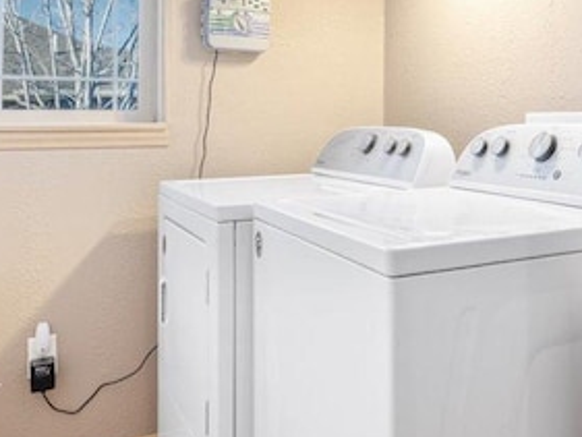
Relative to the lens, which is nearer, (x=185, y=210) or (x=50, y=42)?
(x=185, y=210)

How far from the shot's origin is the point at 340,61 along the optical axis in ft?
8.71

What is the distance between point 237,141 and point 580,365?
65.6 inches

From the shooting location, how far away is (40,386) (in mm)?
2438

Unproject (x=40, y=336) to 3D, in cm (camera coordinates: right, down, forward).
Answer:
(-78, 36, 243)

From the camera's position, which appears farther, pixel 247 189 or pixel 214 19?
pixel 214 19

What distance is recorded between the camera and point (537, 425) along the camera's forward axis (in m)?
1.13

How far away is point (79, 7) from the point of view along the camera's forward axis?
248 cm

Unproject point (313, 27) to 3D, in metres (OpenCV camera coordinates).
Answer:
(0.09, -0.75, 2.59)

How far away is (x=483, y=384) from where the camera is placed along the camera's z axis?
1.09 meters

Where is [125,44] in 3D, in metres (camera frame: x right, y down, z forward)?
(-0.58, -0.64, 2.52)

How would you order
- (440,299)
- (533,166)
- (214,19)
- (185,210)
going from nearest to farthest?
(440,299) → (533,166) → (185,210) → (214,19)

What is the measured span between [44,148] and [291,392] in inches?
54.6

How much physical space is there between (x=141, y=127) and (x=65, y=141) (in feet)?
0.78

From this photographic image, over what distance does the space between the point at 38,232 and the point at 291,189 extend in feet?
3.03

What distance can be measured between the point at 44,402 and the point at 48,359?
0.16 m

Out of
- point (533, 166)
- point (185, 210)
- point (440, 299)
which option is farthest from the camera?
point (185, 210)

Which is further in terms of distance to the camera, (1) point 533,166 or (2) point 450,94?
(2) point 450,94

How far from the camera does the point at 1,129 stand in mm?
2334

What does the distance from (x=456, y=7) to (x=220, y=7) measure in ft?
2.73

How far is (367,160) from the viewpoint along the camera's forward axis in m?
2.09

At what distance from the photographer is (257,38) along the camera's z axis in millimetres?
2442

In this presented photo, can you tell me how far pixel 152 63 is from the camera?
2535 mm
